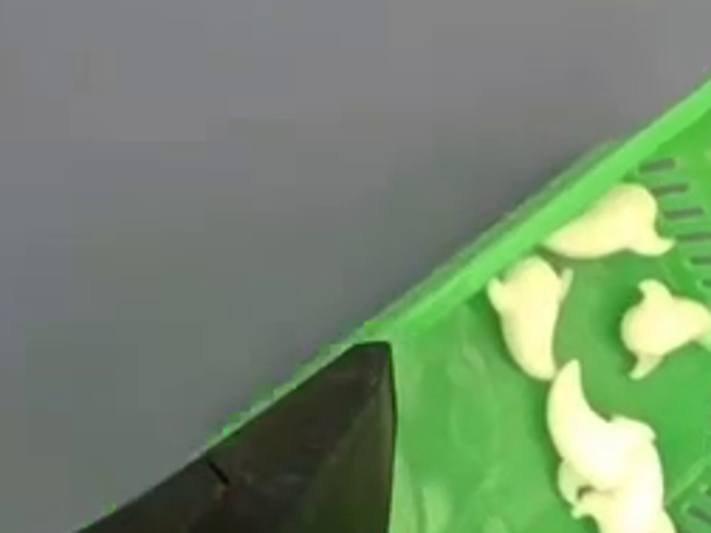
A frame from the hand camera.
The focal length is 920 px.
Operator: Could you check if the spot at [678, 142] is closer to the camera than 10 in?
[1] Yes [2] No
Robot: 1
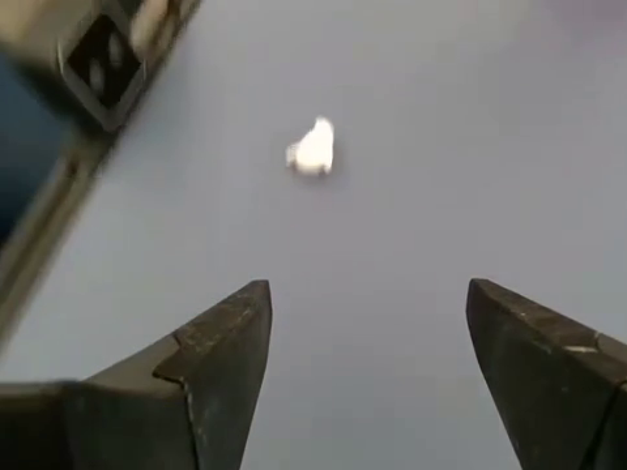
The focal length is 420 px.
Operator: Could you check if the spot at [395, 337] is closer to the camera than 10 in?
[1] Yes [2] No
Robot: 1
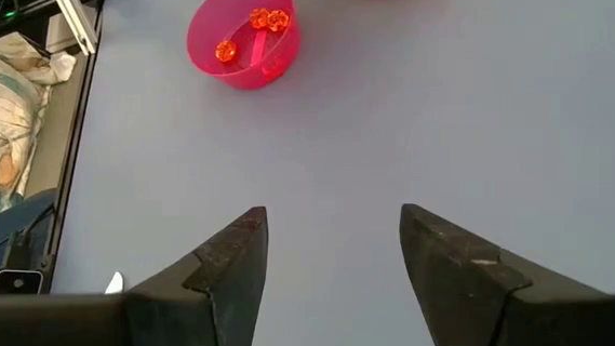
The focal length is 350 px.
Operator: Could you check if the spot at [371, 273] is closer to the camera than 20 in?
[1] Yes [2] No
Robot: 1
